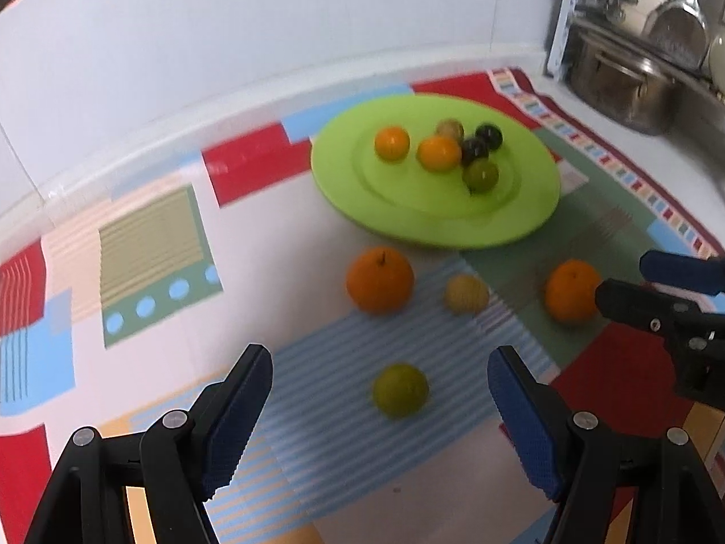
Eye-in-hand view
> Estimate the small yellowish fruit's real width, not how big it looks in the image. Round it. Answer in a sentence.
I'd estimate 1 inch.
> Camera-to-small green citrus range? Round it. Tell me briefly.
6 inches.
> I'd like to know which is nearer the camera: the cloth or the steel pot. Tell me briefly.
the cloth
